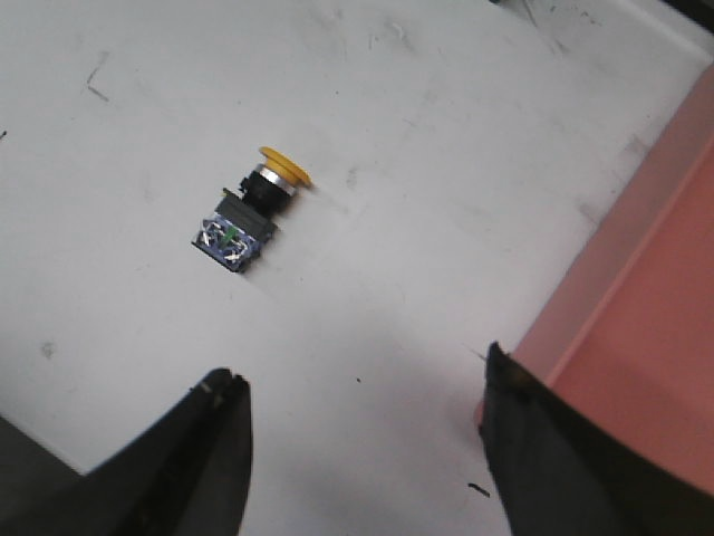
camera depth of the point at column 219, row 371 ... 0.112 metres
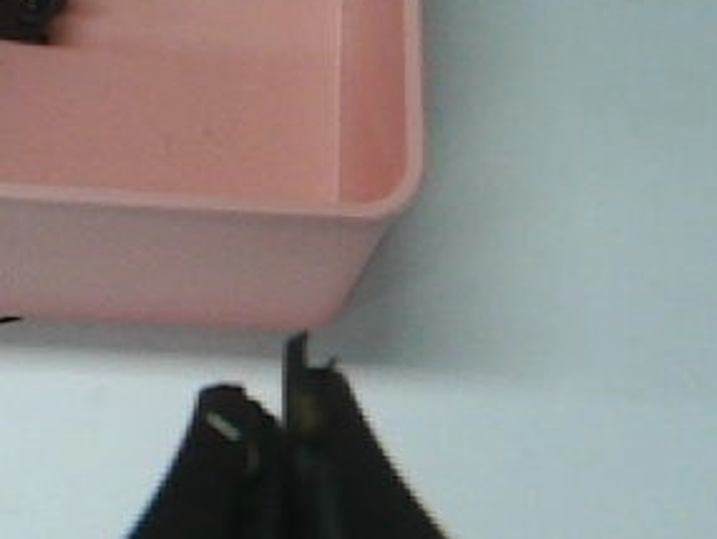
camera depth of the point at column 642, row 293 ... 0.374 metres
